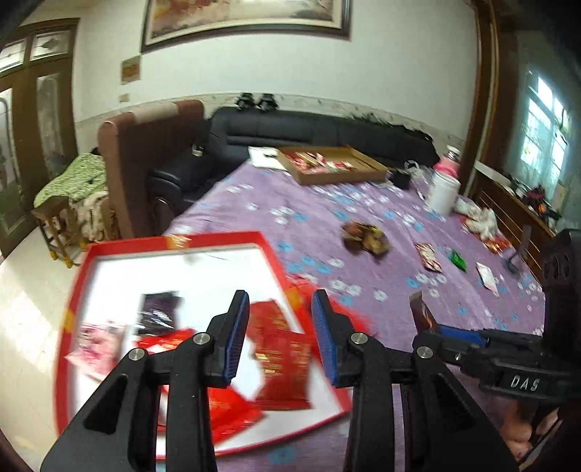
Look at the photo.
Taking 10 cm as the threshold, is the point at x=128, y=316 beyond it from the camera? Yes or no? Yes
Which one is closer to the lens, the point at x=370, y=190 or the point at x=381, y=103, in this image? Looks like the point at x=370, y=190.
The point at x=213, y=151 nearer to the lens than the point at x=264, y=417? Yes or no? No
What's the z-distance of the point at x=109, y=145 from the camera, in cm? Estimated at 85.0 cm.
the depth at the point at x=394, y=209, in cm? It's about 48.0 cm away.
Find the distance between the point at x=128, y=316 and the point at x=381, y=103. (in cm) Approximately 189.1 cm.
